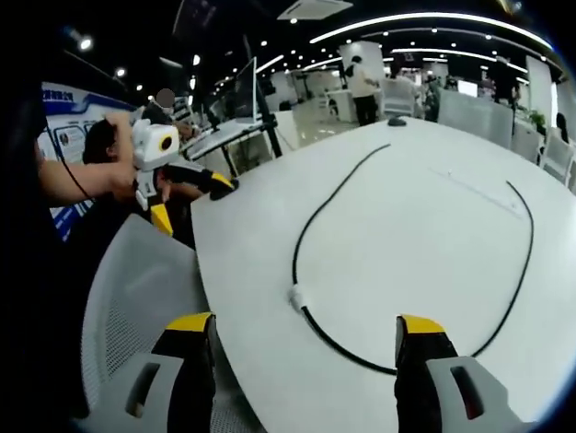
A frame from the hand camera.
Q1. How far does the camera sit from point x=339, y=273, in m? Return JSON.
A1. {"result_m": 0.260}

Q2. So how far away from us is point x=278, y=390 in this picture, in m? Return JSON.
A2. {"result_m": 0.151}

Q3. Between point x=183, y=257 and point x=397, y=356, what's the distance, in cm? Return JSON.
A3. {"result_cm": 39.4}

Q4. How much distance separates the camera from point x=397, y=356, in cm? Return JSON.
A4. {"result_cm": 7.0}

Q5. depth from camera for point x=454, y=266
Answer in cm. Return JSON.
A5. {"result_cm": 19.9}

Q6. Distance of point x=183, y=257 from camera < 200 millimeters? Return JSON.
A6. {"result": false}

